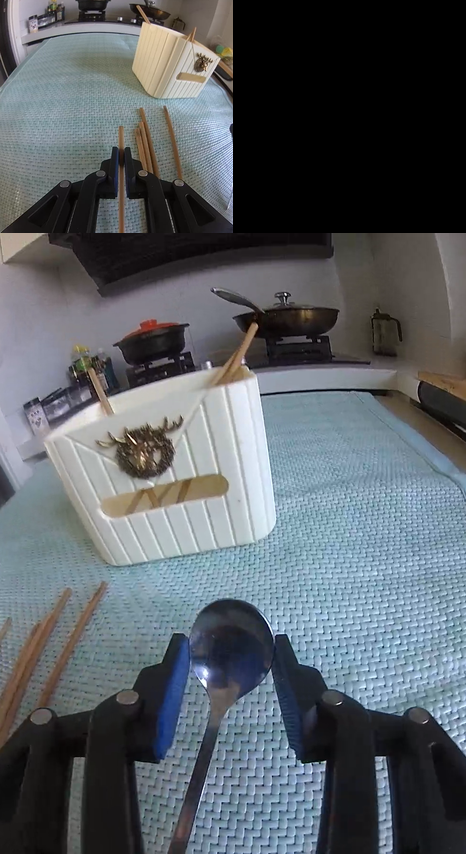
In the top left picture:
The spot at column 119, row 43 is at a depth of 40 cm.
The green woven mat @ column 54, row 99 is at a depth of 19 cm.
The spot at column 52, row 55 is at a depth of 30 cm.
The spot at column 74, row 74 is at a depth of 24 cm.
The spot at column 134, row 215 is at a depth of 10 cm.
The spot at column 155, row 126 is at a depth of 17 cm.
